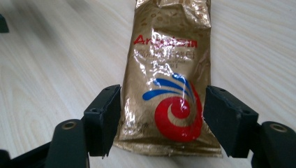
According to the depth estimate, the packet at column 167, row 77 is 14.1 centimeters from the camera.
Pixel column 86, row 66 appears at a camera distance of 18.3 centimeters.
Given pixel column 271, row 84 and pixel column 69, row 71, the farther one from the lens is pixel column 69, row 71.
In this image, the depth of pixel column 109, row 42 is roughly 19.5 centimeters.
